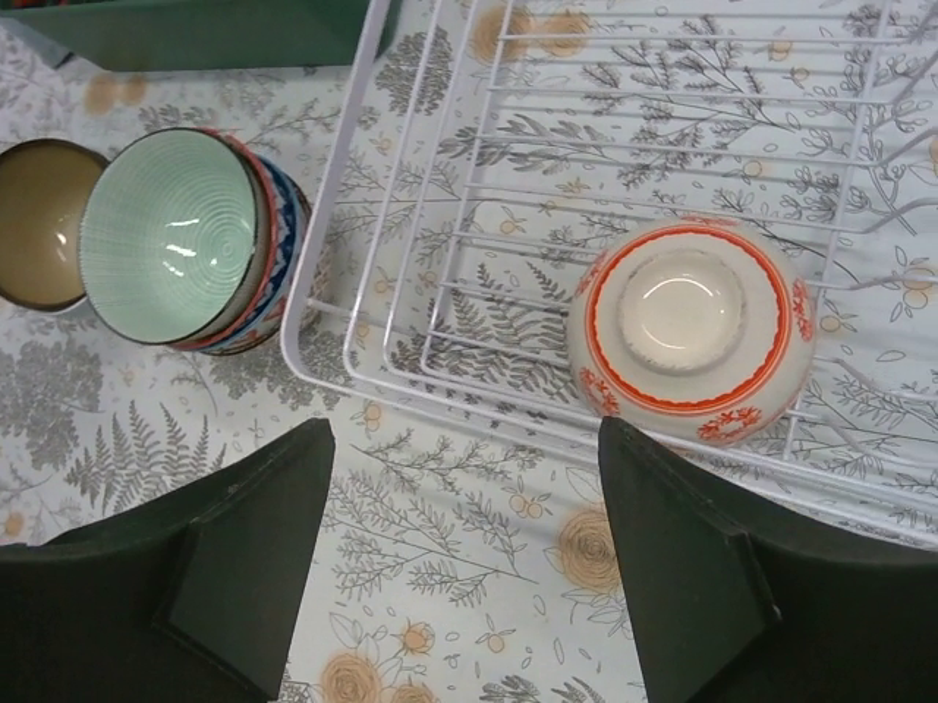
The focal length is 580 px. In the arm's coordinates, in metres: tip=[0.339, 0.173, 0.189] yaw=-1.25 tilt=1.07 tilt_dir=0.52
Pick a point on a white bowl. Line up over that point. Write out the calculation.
White bowl: at (692, 318)
Going straight down, the gripper lands at: (579, 442)
Error right in the image ≈ 0.059 m
Error up in the image ≈ 0.047 m
Image right, in the arm's axes = (cos(yaw), sin(yaw)) = (cos(-1.25), sin(-1.25)) = (0.315, -0.949)
Image up, in the arm's axes = (-sin(yaw), cos(yaw)) = (0.949, 0.315)
Move = error right × image right + error up × image up = 0.059 × (0.315, -0.949) + 0.047 × (0.949, 0.315) = (0.063, -0.041) m
New position = tip + move = (0.339, 0.173) + (0.063, -0.041) = (0.402, 0.132) m
Length of the move = √(0.063² + (-0.041)²) = 0.075 m
Lined up before the move (within 0.02 m)? 0.075 ≥ 0.02, so no
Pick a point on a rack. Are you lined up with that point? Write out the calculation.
Rack: at (594, 117)
Going straight down, the gripper lands at: (579, 442)
Error right in the image ≈ 0.015 m
Error up in the image ≈ 0.187 m
Image right, in the arm's axes = (cos(yaw), sin(yaw)) = (cos(-1.25), sin(-1.25)) = (0.315, -0.949)
Image up, in the arm's axes = (-sin(yaw), cos(yaw)) = (0.949, 0.315)
Move = error right × image right + error up × image up = 0.015 × (0.315, -0.949) + 0.187 × (0.949, 0.315) = (0.182, 0.045) m
New position = tip + move = (0.339, 0.173) + (0.182, 0.045) = (0.521, 0.218) m
Length of the move = √(0.182² + 0.045²) = 0.187 m
Lined up (within 0.02 m)? 0.187 ≥ 0.02, so no
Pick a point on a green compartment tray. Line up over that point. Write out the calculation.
Green compartment tray: at (122, 35)
Going straight down, the gripper lands at: (579, 442)
Error right in the image ≈ -0.306 m
Error up in the image ≈ 0.287 m
Image right, in the arm's axes = (cos(yaw), sin(yaw)) = (cos(-1.25), sin(-1.25)) = (0.315, -0.949)
Image up, in the arm's axes = (-sin(yaw), cos(yaw)) = (0.949, 0.315)
Move = error right × image right + error up × image up = -0.306 × (0.315, -0.949) + 0.287 × (0.949, 0.315) = (0.176, 0.381) m
New position = tip + move = (0.339, 0.173) + (0.176, 0.381) = (0.515, 0.554) m
Length of the move = √(0.176² + 0.381²) = 0.420 m
Lined up before the move (within 0.02 m)? 0.420 ≥ 0.02, so no
